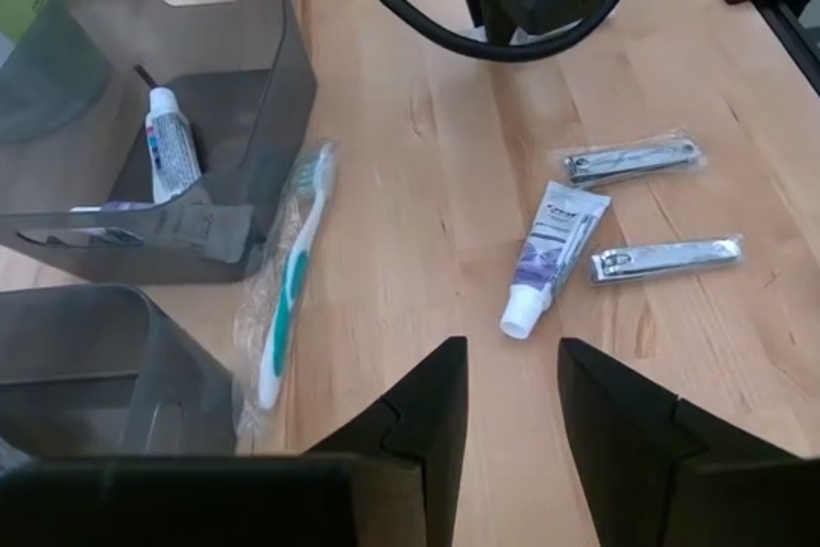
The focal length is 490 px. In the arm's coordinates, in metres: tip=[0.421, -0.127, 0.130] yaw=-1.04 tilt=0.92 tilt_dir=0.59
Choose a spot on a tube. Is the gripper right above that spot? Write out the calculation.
Tube: at (164, 139)
Spot straight below the gripper: (519, 478)
Gap right in the picture ≈ -0.210 m
Gap up in the picture ≈ 0.195 m
Picture right, in the arm's axes = (cos(yaw), sin(yaw)) = (cos(-1.04), sin(-1.04)) = (0.506, -0.862)
Picture up, in the arm's axes = (-sin(yaw), cos(yaw)) = (0.862, 0.506)
Move = gap right * picture right + gap up * picture up = -0.210 * (0.506, -0.862) + 0.195 * (0.862, 0.506) = (0.062, 0.280) m
New position = tip + move = (0.421, -0.127) + (0.062, 0.280) = (0.483, 0.153) m
Distance to move = sqrt(0.062^2 + 0.280^2) = 0.287 m
Lined up (within 0.02 m)? 0.287 >= 0.02, so no
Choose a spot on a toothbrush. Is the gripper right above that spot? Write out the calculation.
Toothbrush: at (292, 274)
Spot straight below the gripper: (519, 478)
Gap right in the picture ≈ -0.119 m
Gap up in the picture ≈ 0.105 m
Picture right, in the arm's axes = (cos(yaw), sin(yaw)) = (cos(-1.04), sin(-1.04)) = (0.506, -0.862)
Picture up, in the arm's axes = (-sin(yaw), cos(yaw)) = (0.862, 0.506)
Move = gap right * picture right + gap up * picture up = -0.119 * (0.506, -0.862) + 0.105 * (0.862, 0.506) = (0.030, 0.156) m
New position = tip + move = (0.421, -0.127) + (0.030, 0.156) = (0.451, 0.029) m
Distance to move = sqrt(0.030^2 + 0.156^2) = 0.159 m
Lined up (within 0.02 m)? 0.159 >= 0.02, so no
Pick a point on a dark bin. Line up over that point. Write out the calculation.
Dark bin: at (271, 169)
Spot straight below the gripper: (519, 478)
Gap right in the picture ≈ -0.131 m
Gap up in the picture ≈ 0.158 m
Picture right, in the arm's axes = (cos(yaw), sin(yaw)) = (cos(-1.04), sin(-1.04)) = (0.506, -0.862)
Picture up, in the arm's axes = (-sin(yaw), cos(yaw)) = (0.862, 0.506)
Move = gap right * picture right + gap up * picture up = -0.131 * (0.506, -0.862) + 0.158 * (0.862, 0.506) = (0.070, 0.193) m
New position = tip + move = (0.421, -0.127) + (0.070, 0.193) = (0.491, 0.066) m
Distance to move = sqrt(0.070^2 + 0.193^2) = 0.205 m
Lined up to begin with (within 0.02 m)? 0.205 >= 0.02, so no
